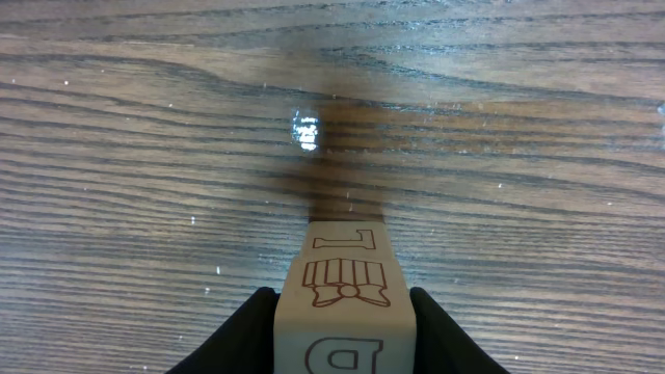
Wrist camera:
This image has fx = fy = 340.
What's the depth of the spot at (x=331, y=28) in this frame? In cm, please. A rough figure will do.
11
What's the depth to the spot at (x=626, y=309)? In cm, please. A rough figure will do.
13
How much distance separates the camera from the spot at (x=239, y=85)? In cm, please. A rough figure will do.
12
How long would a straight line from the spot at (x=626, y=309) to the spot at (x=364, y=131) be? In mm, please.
127
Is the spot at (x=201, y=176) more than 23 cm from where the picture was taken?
No
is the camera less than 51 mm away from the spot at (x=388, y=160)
No
